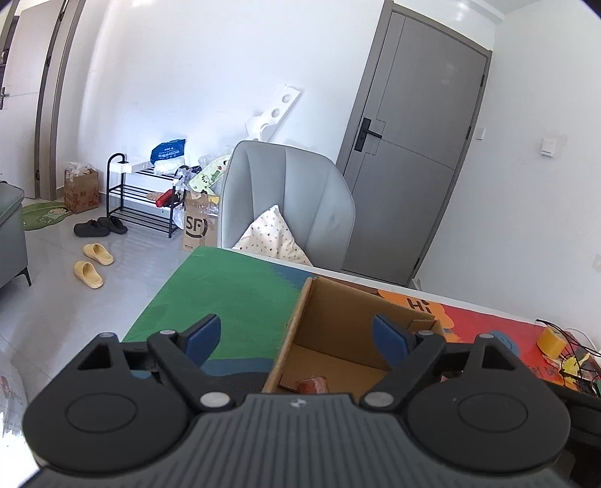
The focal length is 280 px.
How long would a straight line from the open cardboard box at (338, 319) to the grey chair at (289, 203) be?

64.0 cm

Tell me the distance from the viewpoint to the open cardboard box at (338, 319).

29.8 cm

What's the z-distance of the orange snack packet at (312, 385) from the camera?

24.2 cm

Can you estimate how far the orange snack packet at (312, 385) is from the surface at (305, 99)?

174.9 cm

